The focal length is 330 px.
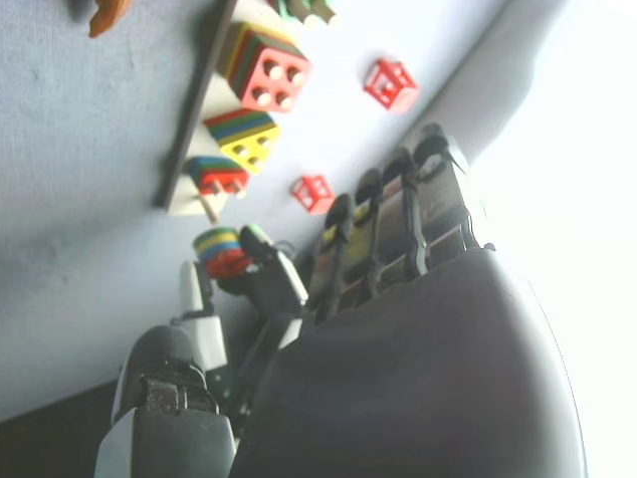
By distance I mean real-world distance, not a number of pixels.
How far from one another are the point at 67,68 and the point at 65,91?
0.60 inches

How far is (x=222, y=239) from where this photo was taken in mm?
300

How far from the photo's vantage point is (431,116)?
49.5cm

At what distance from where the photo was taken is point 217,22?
0.667ft

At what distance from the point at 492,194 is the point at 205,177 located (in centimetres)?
44.5

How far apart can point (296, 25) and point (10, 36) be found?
152 millimetres

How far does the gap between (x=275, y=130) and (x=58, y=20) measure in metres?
0.13

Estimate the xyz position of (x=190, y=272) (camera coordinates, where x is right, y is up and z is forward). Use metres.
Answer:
(-0.116, -0.031, 0.302)

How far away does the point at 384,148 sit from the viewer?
19.01 inches

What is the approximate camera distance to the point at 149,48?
0.651 feet

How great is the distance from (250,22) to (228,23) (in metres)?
0.01

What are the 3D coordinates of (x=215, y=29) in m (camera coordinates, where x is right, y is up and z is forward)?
(-0.063, 0.129, 0.207)

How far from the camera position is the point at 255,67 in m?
0.19

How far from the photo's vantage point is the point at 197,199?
313mm

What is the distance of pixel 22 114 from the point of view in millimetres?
195

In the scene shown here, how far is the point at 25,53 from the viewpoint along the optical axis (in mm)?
172

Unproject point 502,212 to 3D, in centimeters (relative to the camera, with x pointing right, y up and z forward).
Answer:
(29.2, 4.2, 50.2)

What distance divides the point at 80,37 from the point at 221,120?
8.9 centimetres
